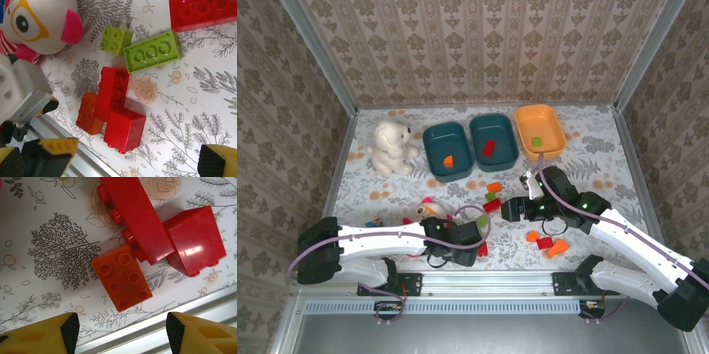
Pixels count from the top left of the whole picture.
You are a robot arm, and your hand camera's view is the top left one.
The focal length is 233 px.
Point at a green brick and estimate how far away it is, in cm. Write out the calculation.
Pixel: (151, 52)
Endpoints: (148, 39), (155, 65)
Size in the image = √((155 − 148)² + (65 − 39)²) = 27 px
True size ≈ 3.2 cm
Distance = focal length × true size ÷ size in the image = 233 × 3.2 ÷ 27 = 27.6 cm
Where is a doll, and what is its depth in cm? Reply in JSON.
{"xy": [38, 15], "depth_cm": 28.8}
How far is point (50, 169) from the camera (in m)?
0.226
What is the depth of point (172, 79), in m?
0.255
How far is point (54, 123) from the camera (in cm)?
37.5
